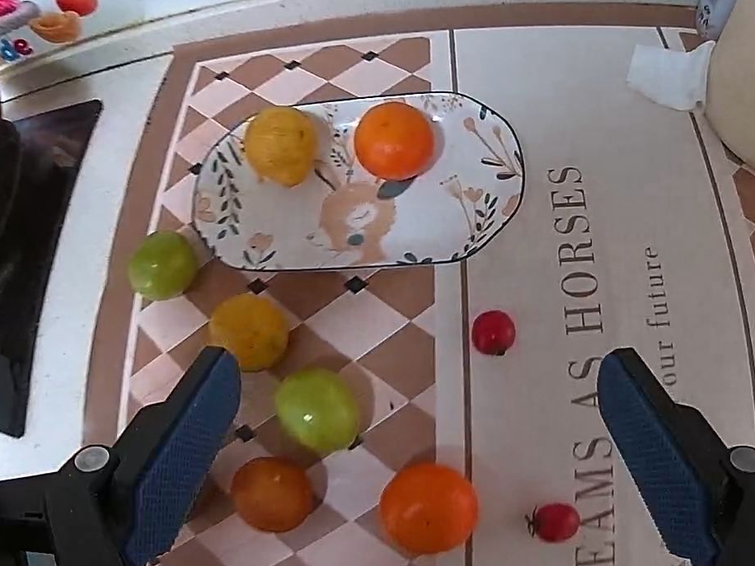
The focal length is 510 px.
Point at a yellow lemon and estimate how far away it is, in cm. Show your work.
Pixel: (248, 326)
Endpoints: (220, 303), (280, 358)
Span in pixels = √((280 - 220)² + (358 - 303)²) = 81 px
Real span ≈ 5.8 cm
Depth = focal length × real span / span in pixels = 510 × 5.8 / 81 = 36.5 cm
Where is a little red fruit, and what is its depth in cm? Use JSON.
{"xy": [555, 523], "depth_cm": 27.5}
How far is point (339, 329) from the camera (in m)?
0.376
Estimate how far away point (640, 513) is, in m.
0.287
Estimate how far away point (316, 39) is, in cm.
52.2
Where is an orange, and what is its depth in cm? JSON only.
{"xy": [427, 505], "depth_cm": 27.3}
